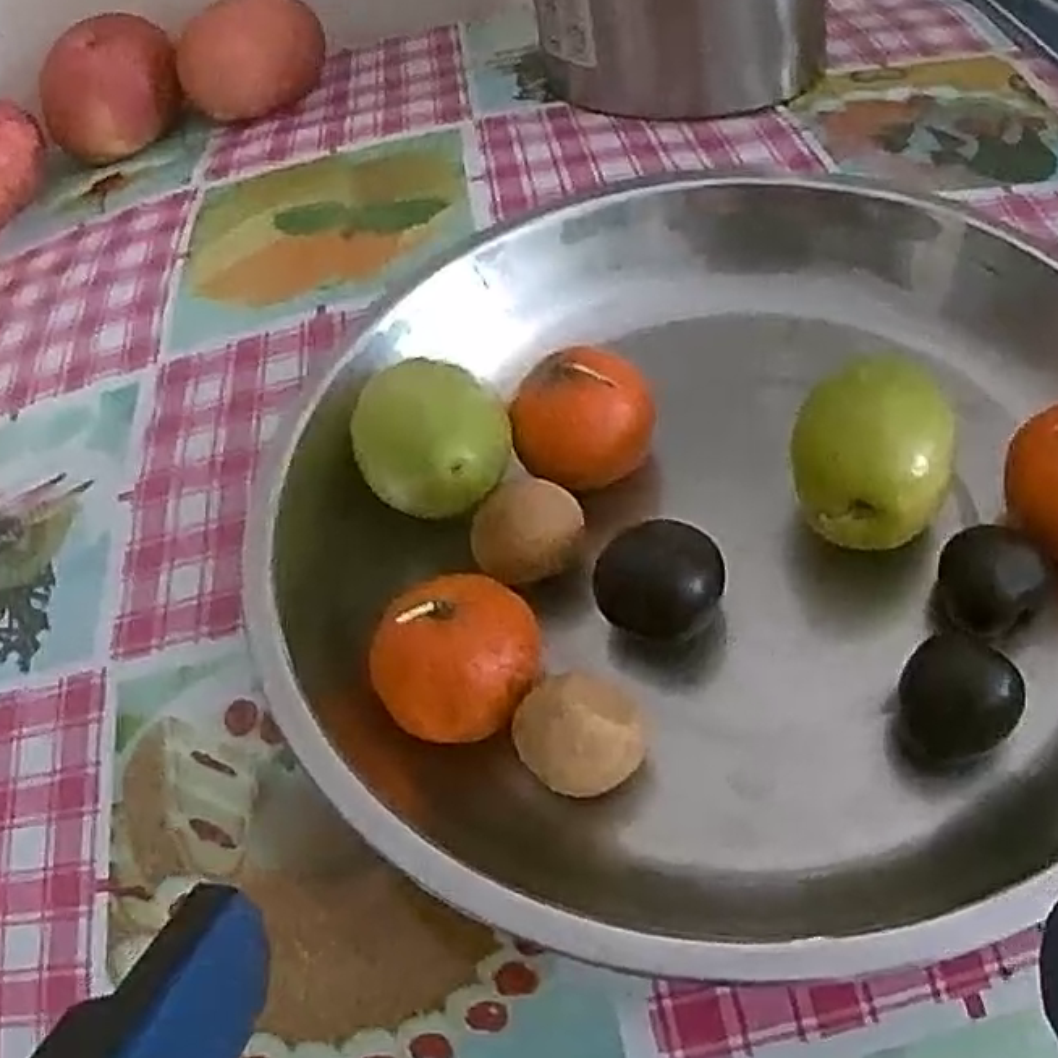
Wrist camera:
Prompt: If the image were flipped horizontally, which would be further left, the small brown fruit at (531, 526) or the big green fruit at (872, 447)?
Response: the big green fruit

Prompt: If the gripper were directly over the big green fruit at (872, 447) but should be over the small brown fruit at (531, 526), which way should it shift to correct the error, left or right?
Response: left

